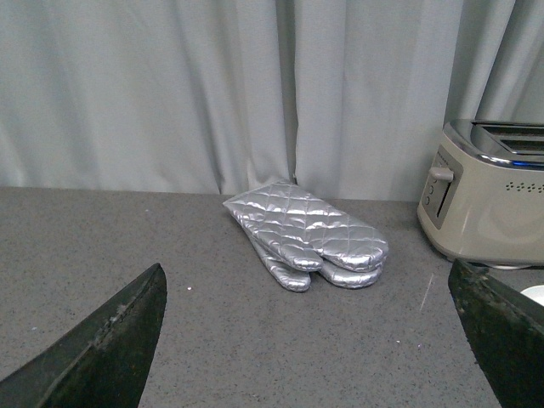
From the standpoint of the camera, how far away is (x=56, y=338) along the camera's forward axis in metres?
0.39

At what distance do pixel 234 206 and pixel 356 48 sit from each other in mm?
321

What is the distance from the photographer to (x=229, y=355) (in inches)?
15.02

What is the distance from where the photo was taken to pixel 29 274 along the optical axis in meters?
0.48

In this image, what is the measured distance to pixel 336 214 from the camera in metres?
0.57

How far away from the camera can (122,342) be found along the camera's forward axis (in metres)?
0.07

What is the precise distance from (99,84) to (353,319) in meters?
0.55

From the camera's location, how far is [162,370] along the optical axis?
365 mm

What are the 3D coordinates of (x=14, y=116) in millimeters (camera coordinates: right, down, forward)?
(-467, -167, 609)

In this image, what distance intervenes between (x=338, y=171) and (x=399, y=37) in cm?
24.4

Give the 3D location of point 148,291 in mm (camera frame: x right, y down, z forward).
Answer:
(-31, 21, 84)

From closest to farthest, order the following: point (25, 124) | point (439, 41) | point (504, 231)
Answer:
point (504, 231) → point (439, 41) → point (25, 124)

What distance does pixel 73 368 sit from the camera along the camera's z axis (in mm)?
61

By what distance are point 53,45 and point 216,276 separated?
460 millimetres

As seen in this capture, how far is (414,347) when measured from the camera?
0.40 metres

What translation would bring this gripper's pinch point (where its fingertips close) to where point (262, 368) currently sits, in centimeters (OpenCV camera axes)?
(-2.1, 15.6, 26.8)

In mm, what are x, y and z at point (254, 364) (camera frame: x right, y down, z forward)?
(-19, 172, 374)

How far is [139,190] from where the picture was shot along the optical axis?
0.70 metres

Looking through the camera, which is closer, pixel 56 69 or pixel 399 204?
pixel 56 69

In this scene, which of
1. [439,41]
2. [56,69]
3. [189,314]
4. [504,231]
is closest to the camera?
[189,314]

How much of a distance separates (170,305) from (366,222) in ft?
1.21

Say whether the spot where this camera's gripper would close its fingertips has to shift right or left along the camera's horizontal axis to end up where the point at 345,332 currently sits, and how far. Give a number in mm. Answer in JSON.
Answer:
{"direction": "right", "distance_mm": 80}

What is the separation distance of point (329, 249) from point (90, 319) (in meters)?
0.43

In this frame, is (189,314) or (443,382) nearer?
(443,382)

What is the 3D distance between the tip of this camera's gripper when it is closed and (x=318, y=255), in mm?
376

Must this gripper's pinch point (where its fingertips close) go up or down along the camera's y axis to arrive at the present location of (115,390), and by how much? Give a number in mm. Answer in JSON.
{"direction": "down", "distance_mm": 21}
